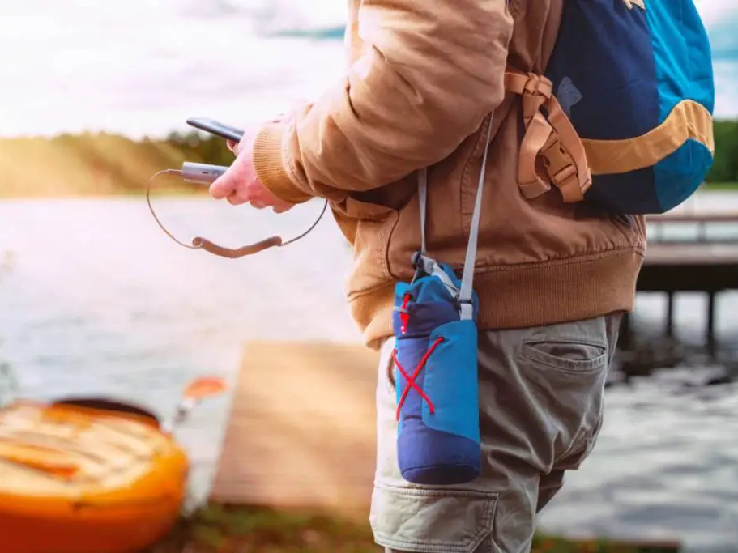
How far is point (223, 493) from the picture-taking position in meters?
4.89

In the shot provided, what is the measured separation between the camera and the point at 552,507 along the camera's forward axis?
22.6ft

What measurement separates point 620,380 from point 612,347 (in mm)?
12861

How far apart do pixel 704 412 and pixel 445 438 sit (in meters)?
12.2

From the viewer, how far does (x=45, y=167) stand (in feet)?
27.1

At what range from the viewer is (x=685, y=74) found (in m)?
1.06

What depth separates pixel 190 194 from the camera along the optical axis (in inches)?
68.0

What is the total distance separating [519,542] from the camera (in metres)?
1.04

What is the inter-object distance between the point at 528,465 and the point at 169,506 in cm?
420

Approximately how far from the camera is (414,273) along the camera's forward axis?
102 cm

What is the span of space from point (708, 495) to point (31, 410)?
6.03 meters

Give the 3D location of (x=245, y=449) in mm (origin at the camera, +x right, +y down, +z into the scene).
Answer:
(-744, 1048, 5362)

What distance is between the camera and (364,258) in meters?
1.07

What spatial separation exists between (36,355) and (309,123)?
21.1 m

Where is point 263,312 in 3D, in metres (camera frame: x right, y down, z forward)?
(-3.11, 1.08, 26.18)

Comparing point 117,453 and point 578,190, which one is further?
point 117,453

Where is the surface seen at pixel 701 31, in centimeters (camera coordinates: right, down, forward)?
(43, -31, 113)

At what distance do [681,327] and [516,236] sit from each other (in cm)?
1698

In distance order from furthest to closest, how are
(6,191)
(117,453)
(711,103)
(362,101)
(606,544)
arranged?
(6,191)
(117,453)
(606,544)
(711,103)
(362,101)

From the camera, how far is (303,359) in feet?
22.4

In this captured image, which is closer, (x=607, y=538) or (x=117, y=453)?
(x=607, y=538)

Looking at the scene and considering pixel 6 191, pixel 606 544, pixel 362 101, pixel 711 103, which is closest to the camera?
pixel 362 101

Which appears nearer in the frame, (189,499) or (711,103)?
(711,103)
